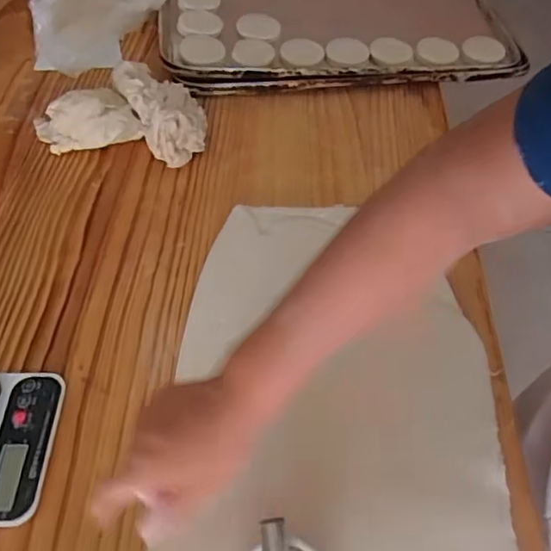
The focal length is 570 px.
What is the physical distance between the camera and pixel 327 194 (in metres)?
0.744

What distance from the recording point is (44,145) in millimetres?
732

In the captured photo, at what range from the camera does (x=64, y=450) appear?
1.789 ft

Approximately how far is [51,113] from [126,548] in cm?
49.5

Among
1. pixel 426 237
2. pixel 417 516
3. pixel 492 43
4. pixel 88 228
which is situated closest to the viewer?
pixel 426 237

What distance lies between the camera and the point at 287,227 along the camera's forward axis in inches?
26.43

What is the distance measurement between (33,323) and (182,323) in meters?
0.156

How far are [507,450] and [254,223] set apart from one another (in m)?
0.349

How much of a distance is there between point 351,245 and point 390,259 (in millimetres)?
28

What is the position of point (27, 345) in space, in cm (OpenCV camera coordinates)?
(-25.3, 6.7, 60.9)

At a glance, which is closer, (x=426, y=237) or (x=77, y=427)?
(x=426, y=237)

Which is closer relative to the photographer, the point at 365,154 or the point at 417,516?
the point at 417,516

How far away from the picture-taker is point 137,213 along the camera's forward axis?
0.700 metres

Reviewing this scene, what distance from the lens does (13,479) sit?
0.524 metres

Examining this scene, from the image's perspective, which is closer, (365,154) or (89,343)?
(89,343)

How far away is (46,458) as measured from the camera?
540mm

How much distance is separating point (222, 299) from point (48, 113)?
0.328 m

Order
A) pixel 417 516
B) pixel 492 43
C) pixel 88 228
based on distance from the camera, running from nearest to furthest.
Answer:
pixel 417 516 < pixel 88 228 < pixel 492 43

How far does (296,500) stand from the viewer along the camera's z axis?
20.35 inches

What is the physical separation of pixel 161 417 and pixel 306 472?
18.1 centimetres

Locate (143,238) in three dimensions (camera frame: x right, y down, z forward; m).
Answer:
(-0.157, -0.048, 0.685)

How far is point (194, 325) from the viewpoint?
638 millimetres

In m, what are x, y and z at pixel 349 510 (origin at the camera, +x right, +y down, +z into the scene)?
(0.064, 0.196, 0.519)
